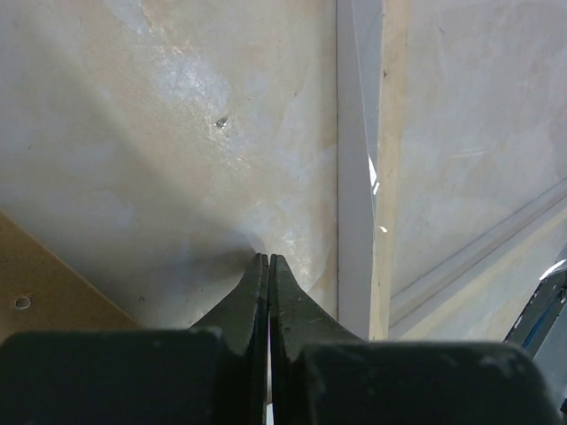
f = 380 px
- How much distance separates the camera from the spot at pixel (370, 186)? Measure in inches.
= 6.4
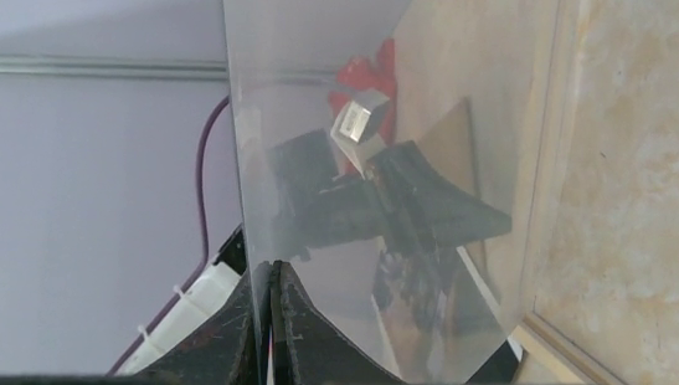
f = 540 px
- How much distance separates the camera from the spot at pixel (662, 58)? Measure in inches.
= 13.6
